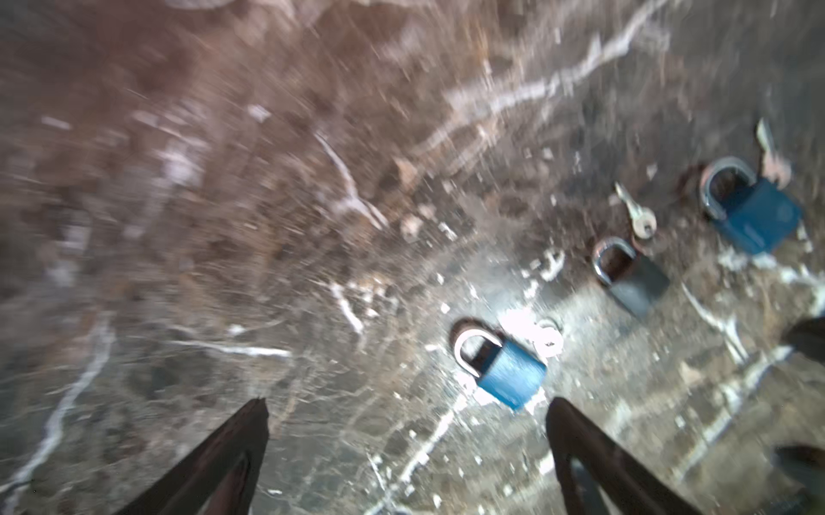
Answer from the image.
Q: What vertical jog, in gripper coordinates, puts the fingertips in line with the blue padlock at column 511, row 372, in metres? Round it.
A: For the arm to point straight at the blue padlock at column 511, row 372, its up/down shift in the end effector's frame is 0.07 metres down.
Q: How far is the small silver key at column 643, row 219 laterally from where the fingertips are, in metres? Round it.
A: The left/right gap between the gripper fingers and the small silver key at column 643, row 219 measures 0.16 metres right.
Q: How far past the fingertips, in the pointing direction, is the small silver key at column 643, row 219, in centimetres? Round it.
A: The forward offset of the small silver key at column 643, row 219 from the gripper's fingertips along the gripper's pointing direction is 12 centimetres.
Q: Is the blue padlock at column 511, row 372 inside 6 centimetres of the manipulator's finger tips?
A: no
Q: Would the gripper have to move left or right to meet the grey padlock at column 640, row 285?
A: Aligning the TCP with the grey padlock at column 640, row 285 requires a shift to the right.
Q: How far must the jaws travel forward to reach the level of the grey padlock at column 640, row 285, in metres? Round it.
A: Along where the gripper points, the separation between its tips and the grey padlock at column 640, row 285 is 0.09 metres.
